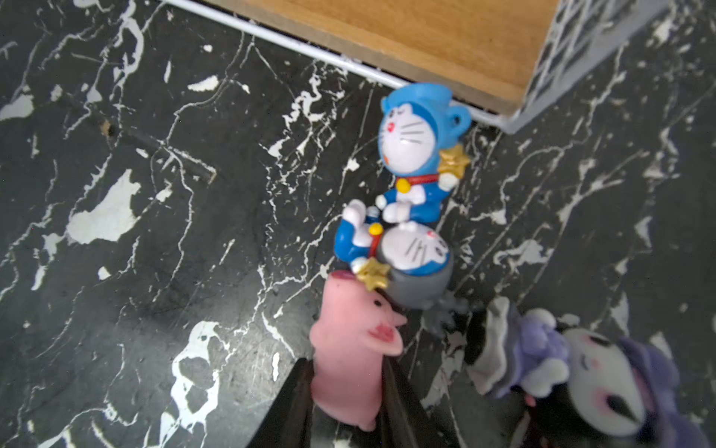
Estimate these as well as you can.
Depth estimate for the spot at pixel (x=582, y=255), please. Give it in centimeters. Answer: 10.6 cm
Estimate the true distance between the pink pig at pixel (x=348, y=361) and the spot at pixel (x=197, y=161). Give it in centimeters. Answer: 10.7 cm
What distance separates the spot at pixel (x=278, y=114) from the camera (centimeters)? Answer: 11.8 cm
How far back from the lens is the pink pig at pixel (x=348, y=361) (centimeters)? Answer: 7.6 cm
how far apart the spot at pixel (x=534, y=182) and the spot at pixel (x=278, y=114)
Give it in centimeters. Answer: 11.9 cm
